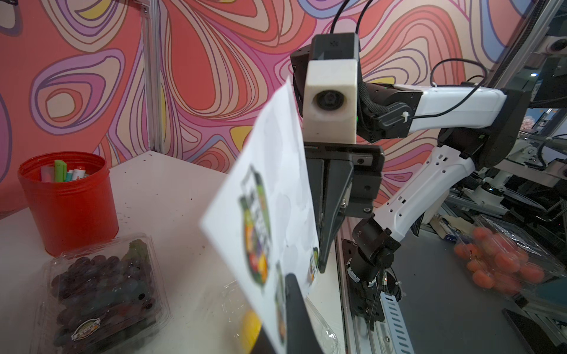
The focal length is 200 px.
which direction should the robot hand go, and how much, to face the dark grape box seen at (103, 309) straight on
Move 23.6 centimeters left and 17.6 centimeters down.
Tell me the distance from the viewpoint to the red pen cup.
33.9 centimeters or so.
To center the gripper on the red pen cup, go left or right?
Hmm, left.
How far ahead of the fingertips is the dark grape box, measured along the gripper's pointing direction?
Roughly 9.4 centimeters.
